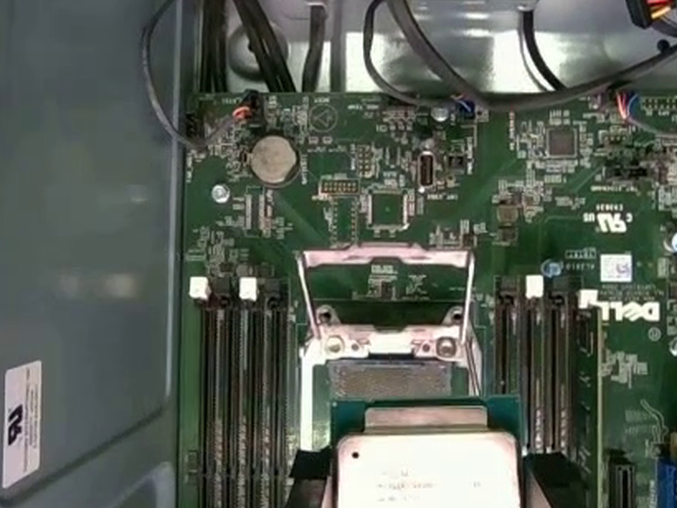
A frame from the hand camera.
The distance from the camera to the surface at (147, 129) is two hundred fifty-four millimetres.
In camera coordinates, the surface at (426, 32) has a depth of two hundred eighty-nine millimetres.
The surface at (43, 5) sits one hundred seventy-two millimetres from the camera.
